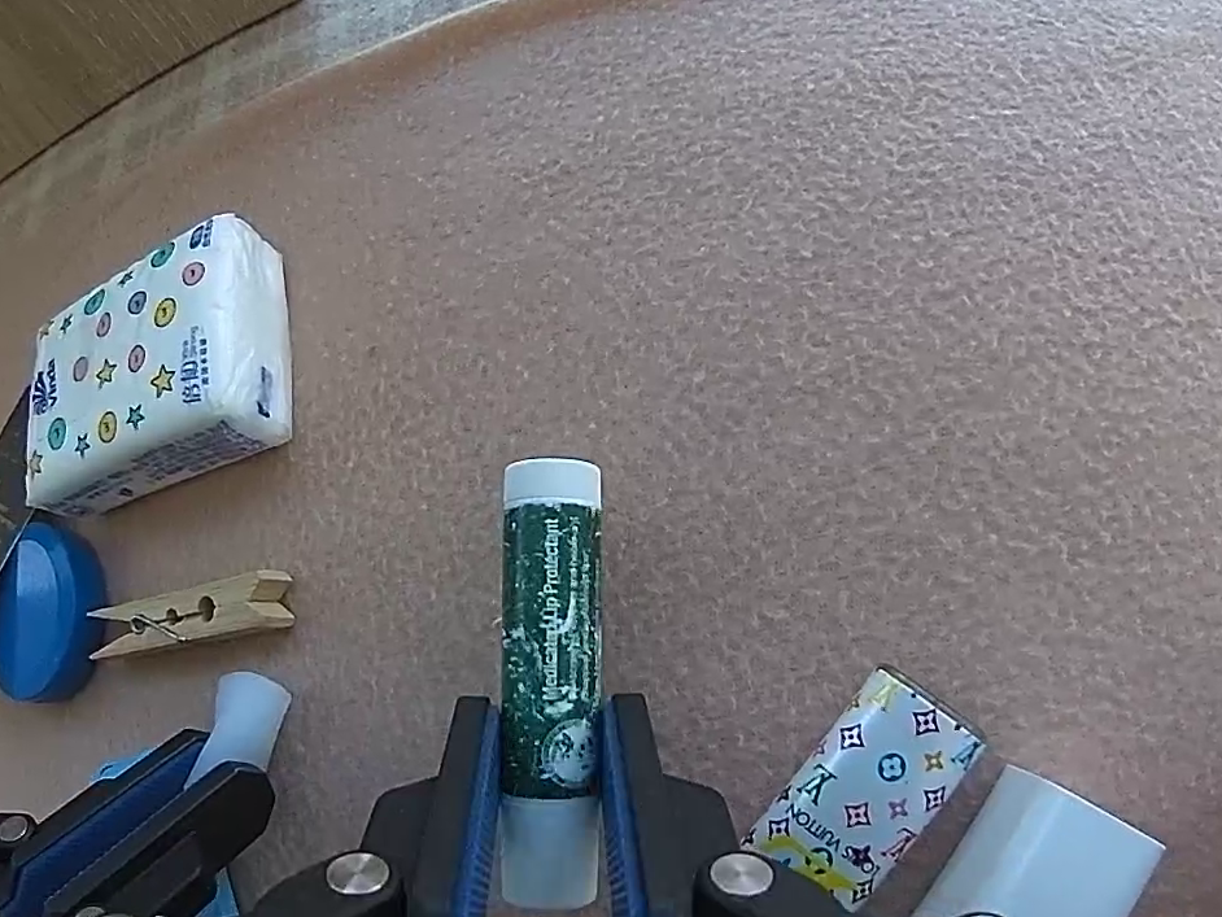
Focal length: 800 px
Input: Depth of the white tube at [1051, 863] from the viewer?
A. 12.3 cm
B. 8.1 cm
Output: B
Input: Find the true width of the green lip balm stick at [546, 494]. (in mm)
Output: 15 mm
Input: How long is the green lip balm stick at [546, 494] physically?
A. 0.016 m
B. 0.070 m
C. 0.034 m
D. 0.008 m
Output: B
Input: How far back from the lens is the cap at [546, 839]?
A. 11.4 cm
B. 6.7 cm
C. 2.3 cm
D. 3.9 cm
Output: A
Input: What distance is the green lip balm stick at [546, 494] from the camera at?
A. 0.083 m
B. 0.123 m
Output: B
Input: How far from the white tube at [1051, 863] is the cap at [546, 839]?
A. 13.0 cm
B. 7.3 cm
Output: B
